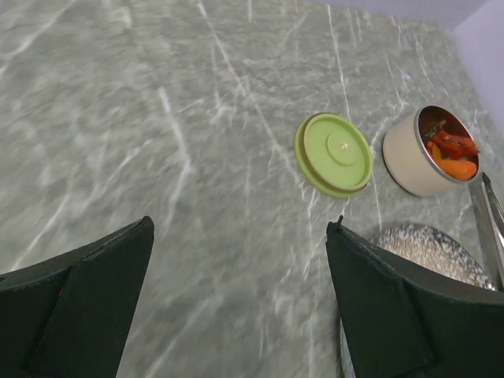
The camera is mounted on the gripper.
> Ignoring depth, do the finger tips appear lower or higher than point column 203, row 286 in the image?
In the image, the finger tips appear higher than point column 203, row 286.
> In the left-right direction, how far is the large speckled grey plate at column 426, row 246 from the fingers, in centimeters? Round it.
23 centimeters right, roughly.
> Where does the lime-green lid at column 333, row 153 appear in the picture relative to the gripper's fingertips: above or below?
The lime-green lid at column 333, row 153 appears above the gripper's fingertips in the picture.
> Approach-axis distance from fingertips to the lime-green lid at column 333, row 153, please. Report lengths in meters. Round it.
Something like 0.20 meters.
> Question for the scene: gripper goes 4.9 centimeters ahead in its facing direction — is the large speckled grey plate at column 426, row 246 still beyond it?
Yep.
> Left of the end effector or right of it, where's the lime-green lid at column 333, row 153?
Right for the lime-green lid at column 333, row 153.
